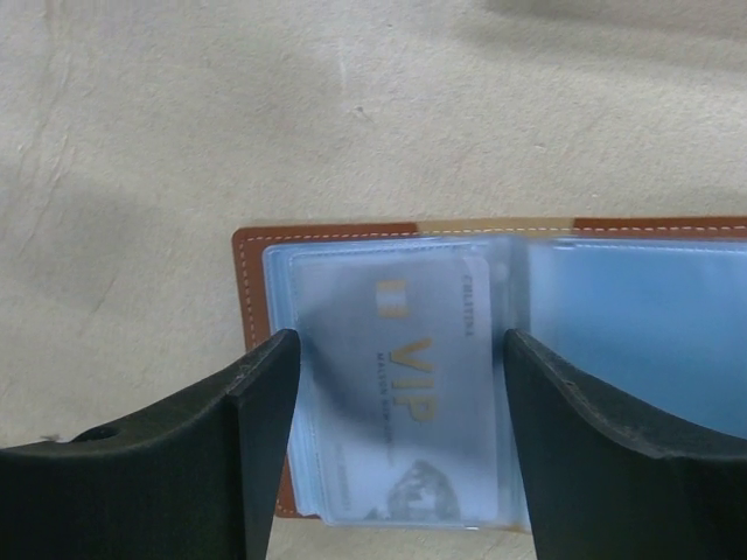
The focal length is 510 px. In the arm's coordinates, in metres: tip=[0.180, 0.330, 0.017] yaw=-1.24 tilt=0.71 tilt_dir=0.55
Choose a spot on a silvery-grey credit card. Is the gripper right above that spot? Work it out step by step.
Silvery-grey credit card: at (414, 385)
Spot straight below the gripper: (400, 340)
Offset right in the image ≈ 0.005 m
Offset up in the image ≈ -0.013 m
Image right, in the arm's axes = (cos(yaw), sin(yaw)) = (cos(-1.24), sin(-1.24)) = (0.325, -0.946)
Image up, in the arm's axes = (-sin(yaw), cos(yaw)) = (0.946, 0.325)
Move = offset right · image right + offset up · image up = 0.005 · (0.325, -0.946) + (-0.013) · (0.946, 0.325) = (-0.011, -0.009) m
New position = tip + move = (0.180, 0.330) + (-0.011, -0.009) = (0.169, 0.321) m
Length of the move = √((-0.011)² + (-0.009)²) = 0.014 m
Lined up (within 0.02 m)? 0.014 < 0.02, so yes
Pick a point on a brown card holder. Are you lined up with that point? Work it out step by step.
Brown card holder: at (660, 315)
Spot straight below the gripper: (400, 340)
Offset right in the image ≈ 0.071 m
Offset up in the image ≈ 0.010 m
Image right, in the arm's axes = (cos(yaw), sin(yaw)) = (cos(-1.24), sin(-1.24)) = (0.325, -0.946)
Image up, in the arm's axes = (-sin(yaw), cos(yaw)) = (0.946, 0.325)
Move = offset right · image right + offset up · image up = 0.071 · (0.325, -0.946) + 0.010 · (0.946, 0.325) = (0.033, -0.064) m
New position = tip + move = (0.180, 0.330) + (0.033, -0.064) = (0.213, 0.266) m
Length of the move = √(0.033² + (-0.064)²) = 0.072 m
Lined up (within 0.02 m)? 0.072 ≥ 0.02, so no
